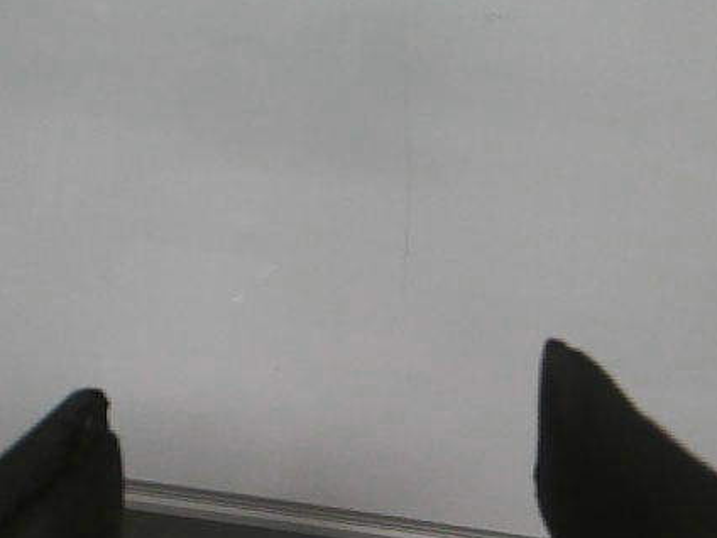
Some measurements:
the spot at pixel 486,481–the spot at pixel 100,212 distance (centimetres): 22.0
the spot at pixel 634,501 camera depth (centimetres): 8.9
the spot at pixel 653,71 z-depth (centimetres): 30.9
the spot at pixel 7,501 distance from the spot at pixel 634,501 (centimetres): 6.3
depth order the spot at pixel 7,501 vs the spot at pixel 469,459 - farther: spot at pixel 469,459
which nearer the spot at pixel 100,212 or the spot at pixel 486,481: spot at pixel 100,212
